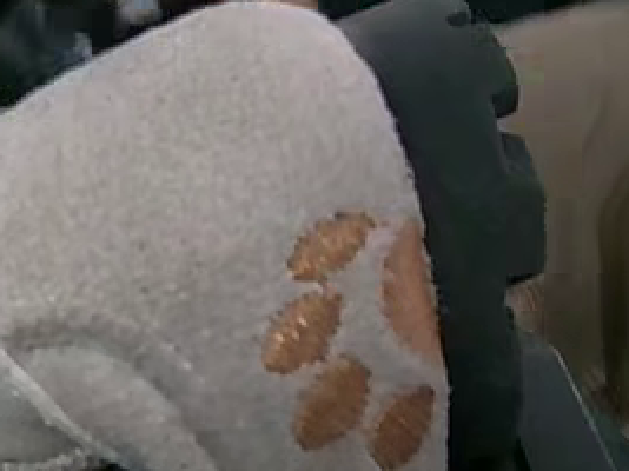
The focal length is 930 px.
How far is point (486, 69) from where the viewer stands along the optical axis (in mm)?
69

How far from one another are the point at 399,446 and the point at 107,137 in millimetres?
27

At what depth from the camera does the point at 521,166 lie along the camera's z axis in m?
0.066

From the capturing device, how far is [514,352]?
0.212 feet

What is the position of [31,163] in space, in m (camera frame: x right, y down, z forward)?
(-0.018, -0.004, 0.058)

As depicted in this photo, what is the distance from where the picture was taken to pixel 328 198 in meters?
0.057

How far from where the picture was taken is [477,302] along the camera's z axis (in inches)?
2.49

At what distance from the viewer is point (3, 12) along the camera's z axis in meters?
0.231

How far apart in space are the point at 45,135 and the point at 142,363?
0.65 inches

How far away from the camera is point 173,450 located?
0.182 ft

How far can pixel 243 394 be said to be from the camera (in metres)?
0.055

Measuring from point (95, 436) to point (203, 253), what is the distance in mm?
14

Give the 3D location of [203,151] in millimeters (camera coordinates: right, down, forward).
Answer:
(-7, -5, 57)

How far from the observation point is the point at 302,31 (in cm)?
6.2

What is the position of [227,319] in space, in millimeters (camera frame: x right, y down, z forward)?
(-5, 5, 55)
